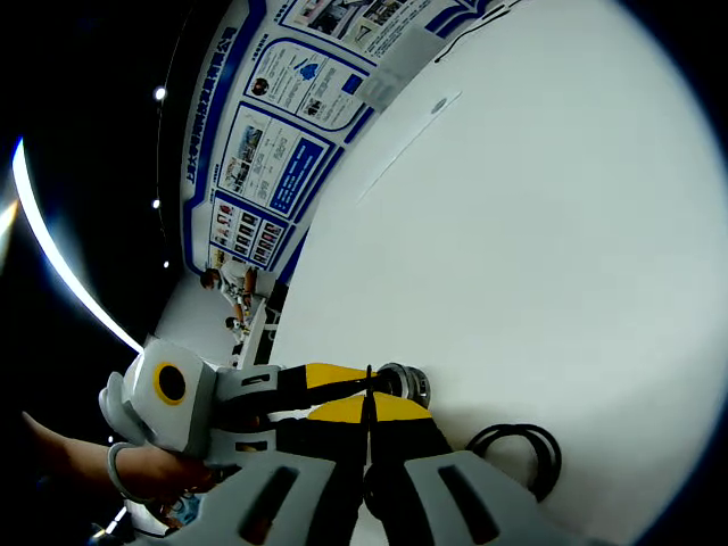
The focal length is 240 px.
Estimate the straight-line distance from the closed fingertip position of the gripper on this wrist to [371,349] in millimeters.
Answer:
86

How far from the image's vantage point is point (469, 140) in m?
0.206

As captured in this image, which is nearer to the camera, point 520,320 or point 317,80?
point 520,320

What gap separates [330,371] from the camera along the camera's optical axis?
5.94 inches

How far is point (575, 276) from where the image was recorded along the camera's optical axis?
3.25 inches

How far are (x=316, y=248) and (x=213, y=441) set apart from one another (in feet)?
1.890

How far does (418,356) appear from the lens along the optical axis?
0.520 ft

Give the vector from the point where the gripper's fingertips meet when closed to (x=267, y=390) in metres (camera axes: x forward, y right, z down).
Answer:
(0.020, -0.074, 0.015)

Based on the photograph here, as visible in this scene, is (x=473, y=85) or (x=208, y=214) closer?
(x=473, y=85)

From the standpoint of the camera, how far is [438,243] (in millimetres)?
191

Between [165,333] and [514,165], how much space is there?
16.342ft

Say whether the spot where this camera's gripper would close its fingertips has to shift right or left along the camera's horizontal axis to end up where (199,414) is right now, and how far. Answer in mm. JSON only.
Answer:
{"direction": "left", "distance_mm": 109}

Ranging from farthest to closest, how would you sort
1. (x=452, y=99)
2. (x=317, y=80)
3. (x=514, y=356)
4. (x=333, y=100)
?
(x=333, y=100) > (x=317, y=80) > (x=452, y=99) > (x=514, y=356)

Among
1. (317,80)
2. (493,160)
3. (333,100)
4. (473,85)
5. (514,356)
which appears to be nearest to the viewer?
(514,356)

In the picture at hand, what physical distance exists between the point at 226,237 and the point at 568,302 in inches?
146.01

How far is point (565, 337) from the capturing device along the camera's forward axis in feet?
0.254

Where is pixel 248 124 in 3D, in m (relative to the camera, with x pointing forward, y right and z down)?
(1.741, -1.146, -1.499)

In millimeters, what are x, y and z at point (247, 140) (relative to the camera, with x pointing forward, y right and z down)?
(1886, -1206, -1403)

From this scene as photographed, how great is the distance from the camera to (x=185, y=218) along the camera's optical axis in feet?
9.056

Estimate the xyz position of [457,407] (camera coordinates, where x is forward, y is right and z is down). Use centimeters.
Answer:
(11.2, 4.9, 6.9)

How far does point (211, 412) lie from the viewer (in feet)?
0.412

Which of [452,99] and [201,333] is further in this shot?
[201,333]

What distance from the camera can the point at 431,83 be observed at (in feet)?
1.390

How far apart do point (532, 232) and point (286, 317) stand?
25.41 inches

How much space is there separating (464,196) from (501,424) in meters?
0.170

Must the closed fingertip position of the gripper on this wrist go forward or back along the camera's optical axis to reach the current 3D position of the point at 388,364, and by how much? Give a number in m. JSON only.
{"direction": "forward", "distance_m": 0.026}

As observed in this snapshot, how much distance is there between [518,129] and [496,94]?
0.314 ft
